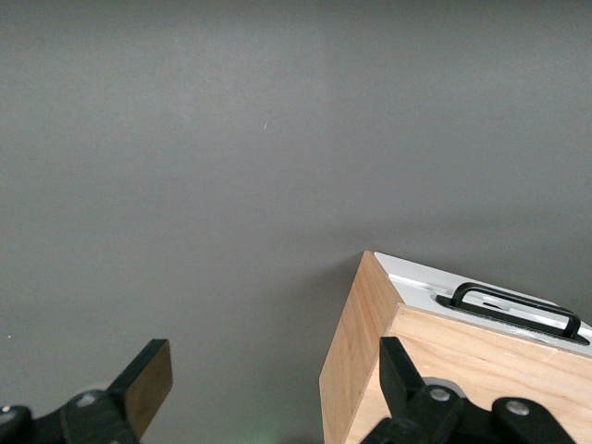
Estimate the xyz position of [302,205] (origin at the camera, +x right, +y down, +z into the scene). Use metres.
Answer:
(0.005, -0.032, 0.576)

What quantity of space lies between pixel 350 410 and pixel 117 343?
432 mm

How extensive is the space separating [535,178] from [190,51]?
0.567 metres

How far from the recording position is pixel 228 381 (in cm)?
65.2

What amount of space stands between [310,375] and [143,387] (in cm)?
57.0

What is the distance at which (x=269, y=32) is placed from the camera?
51.8cm

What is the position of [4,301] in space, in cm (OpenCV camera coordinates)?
(-51.1, 13.0, 61.6)

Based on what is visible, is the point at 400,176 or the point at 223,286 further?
the point at 223,286

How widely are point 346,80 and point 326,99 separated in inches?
1.60

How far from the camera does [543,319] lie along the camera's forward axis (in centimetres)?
46.4

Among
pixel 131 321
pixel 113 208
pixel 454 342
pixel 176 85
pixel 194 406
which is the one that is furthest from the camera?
pixel 194 406

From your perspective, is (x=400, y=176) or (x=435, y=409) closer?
(x=435, y=409)

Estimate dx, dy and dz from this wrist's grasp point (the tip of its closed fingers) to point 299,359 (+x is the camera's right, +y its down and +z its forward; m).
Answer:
(0.011, 0.177, 0.477)

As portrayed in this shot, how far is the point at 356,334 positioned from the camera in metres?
0.508

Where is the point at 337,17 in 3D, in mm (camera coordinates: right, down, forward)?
(55, -301, 513)

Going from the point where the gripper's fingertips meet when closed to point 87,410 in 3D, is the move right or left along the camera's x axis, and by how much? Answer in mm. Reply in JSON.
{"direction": "left", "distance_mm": 50}

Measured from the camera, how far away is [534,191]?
570 mm

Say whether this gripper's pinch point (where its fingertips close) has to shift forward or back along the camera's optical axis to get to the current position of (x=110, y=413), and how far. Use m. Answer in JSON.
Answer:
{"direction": "back", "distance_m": 0.063}

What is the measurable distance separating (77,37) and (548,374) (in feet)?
2.504

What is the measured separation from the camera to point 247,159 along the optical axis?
55.9cm

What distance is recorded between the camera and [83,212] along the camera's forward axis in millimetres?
579

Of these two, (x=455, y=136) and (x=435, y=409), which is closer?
(x=435, y=409)

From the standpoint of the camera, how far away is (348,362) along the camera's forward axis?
1.653ft

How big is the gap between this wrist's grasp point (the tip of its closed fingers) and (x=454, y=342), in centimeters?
30.6

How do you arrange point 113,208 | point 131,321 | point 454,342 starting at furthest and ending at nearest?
1. point 131,321
2. point 113,208
3. point 454,342

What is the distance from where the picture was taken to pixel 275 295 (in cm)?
61.2

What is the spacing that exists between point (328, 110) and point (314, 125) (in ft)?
0.099
